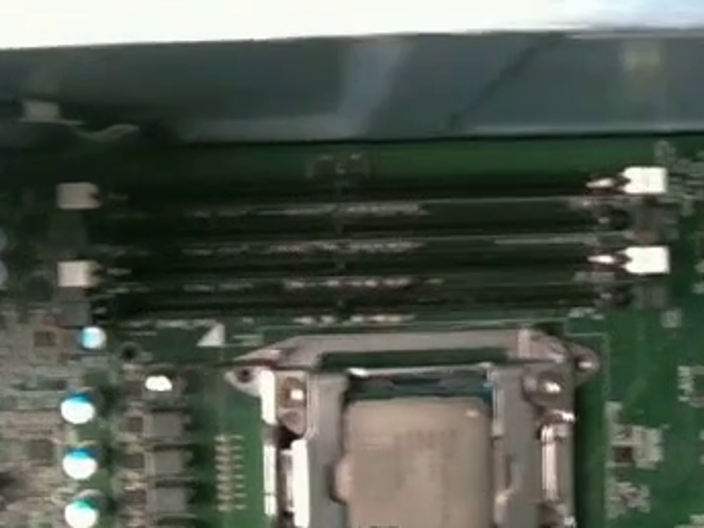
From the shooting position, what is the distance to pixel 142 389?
0.22 metres

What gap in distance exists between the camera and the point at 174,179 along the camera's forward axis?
0.730 ft

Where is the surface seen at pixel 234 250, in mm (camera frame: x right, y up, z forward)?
(-33, 4, 223)

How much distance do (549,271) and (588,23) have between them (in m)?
0.15

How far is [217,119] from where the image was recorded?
207mm

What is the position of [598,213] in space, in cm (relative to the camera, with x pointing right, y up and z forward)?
(6.7, 1.4, 22.4)

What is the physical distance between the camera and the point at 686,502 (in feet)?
0.76

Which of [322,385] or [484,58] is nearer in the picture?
[484,58]

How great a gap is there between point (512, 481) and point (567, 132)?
0.10 m

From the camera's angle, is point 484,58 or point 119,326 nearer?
point 484,58

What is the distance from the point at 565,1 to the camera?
76mm

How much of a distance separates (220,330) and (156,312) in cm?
1.8

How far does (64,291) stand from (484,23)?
168 mm

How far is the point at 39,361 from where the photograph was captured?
222 millimetres

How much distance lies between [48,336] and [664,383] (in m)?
0.17

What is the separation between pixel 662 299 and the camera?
0.698 feet

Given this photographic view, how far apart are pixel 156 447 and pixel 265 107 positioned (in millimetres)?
98

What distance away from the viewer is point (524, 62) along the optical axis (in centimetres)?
14.4

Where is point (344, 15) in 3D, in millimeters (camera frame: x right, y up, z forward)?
(-1, 23, 76)

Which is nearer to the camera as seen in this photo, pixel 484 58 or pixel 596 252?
pixel 484 58

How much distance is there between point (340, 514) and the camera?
0.22m
